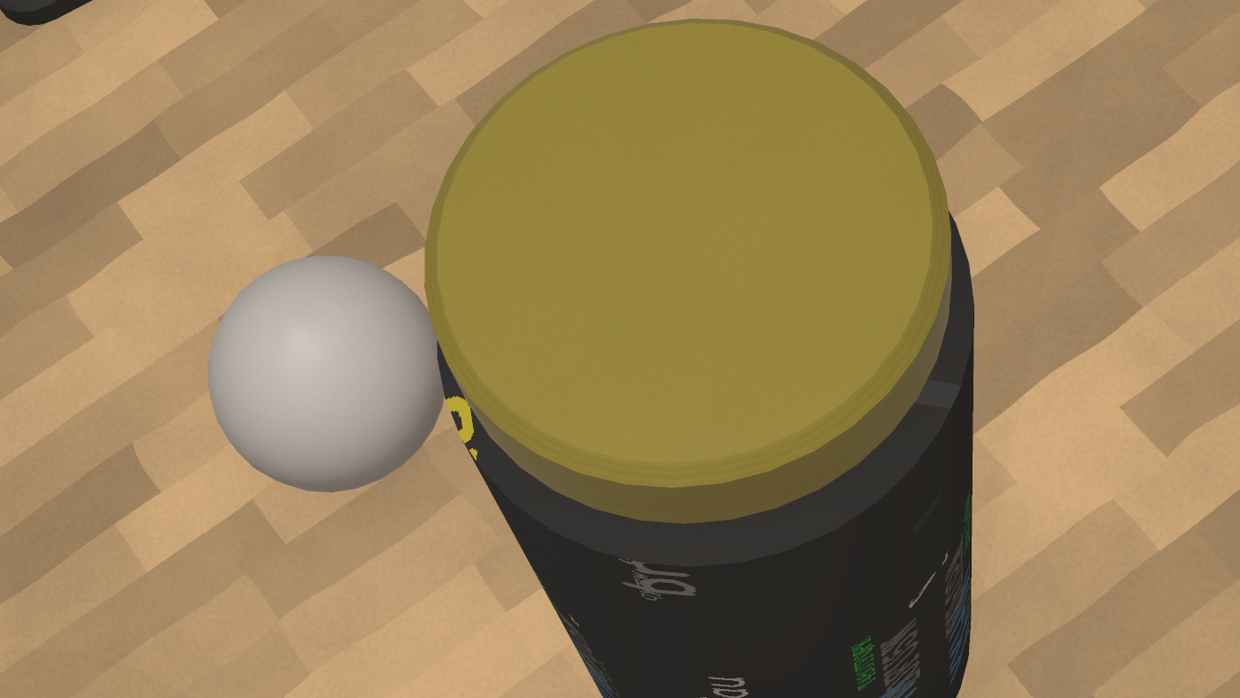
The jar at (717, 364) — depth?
9.1 inches
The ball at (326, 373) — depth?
14.2 inches
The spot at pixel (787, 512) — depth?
9.4 inches
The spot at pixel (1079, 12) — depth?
16.4 inches
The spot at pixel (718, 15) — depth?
16.9 inches
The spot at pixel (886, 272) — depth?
9.1 inches
